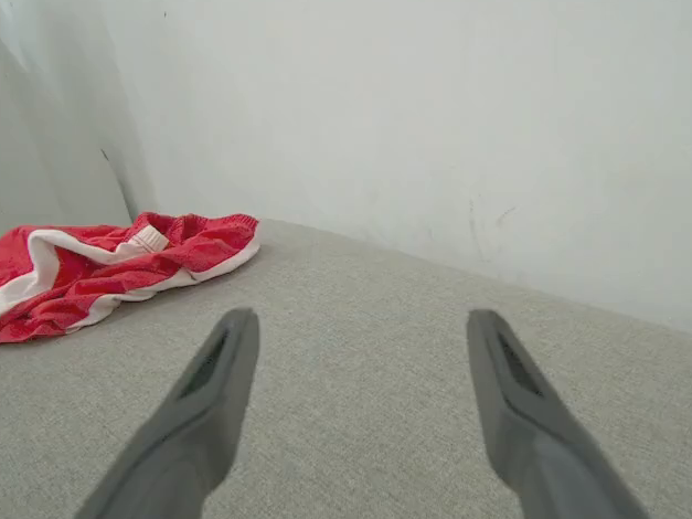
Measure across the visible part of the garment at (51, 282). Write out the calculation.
Physical span ≈ 8.2 cm
Edges: (36, 227), (66, 333)
Span in pixels = sqrt((66 - 36)^2 + (333 - 227)^2) = 110 px
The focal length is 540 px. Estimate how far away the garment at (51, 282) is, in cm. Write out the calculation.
Depth = focal length * physical span / span in pixels = 540 * 8.2 / 110 = 40.3 cm
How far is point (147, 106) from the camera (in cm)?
93.5
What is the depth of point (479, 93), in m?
0.515
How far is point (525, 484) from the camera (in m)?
0.079
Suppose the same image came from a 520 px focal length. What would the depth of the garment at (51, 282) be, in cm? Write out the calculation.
Depth = focal length * physical span / span in pixels = 520 * 8.2 / 110 = 38.8 cm
